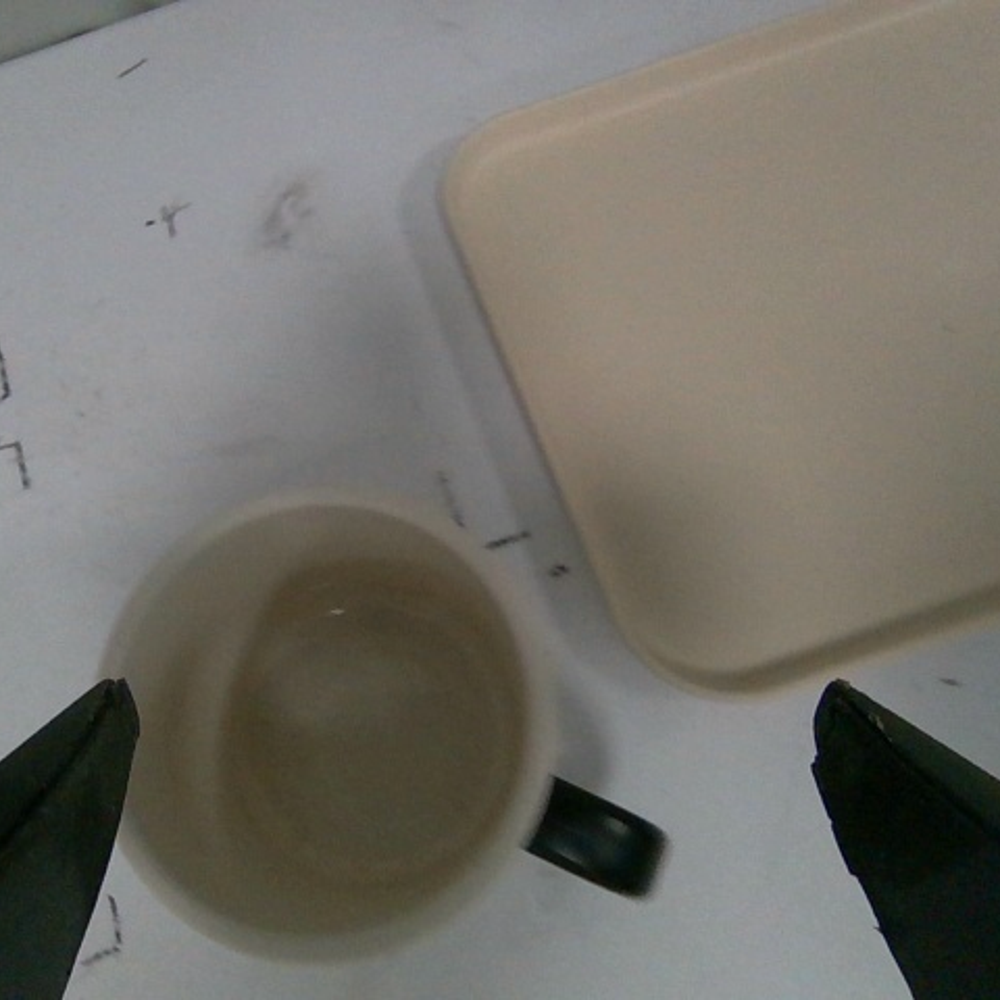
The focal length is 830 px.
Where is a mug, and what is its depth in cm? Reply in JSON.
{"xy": [342, 719], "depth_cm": 24.9}
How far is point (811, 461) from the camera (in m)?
0.26
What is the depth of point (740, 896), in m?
0.22
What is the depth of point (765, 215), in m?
0.29
